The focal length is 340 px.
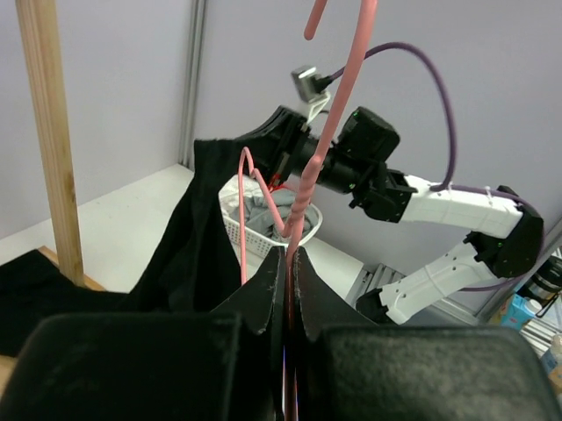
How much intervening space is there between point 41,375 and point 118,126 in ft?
3.20

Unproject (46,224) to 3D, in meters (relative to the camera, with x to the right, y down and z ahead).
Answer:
(-0.570, 0.031, 0.808)

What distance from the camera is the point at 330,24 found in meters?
0.79

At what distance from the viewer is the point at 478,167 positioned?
77.9 centimetres

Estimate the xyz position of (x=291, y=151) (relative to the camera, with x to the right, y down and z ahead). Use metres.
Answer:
(0.008, -0.076, 0.437)

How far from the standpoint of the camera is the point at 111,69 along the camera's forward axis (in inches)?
30.94

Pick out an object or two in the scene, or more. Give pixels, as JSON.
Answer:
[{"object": "hanger", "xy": [302, 207]}]

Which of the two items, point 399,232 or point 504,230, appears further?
point 399,232

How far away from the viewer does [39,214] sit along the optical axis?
2.611 ft

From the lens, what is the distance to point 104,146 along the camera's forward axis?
34.38 inches

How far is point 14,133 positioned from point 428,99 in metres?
0.87

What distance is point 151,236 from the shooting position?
86.7 cm

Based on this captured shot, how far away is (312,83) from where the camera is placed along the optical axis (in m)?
0.42

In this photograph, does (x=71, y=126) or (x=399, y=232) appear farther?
(x=399, y=232)

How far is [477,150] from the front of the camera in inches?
30.13

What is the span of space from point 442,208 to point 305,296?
463 mm

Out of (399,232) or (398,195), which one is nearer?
(398,195)

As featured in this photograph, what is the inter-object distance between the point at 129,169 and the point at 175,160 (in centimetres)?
19.3
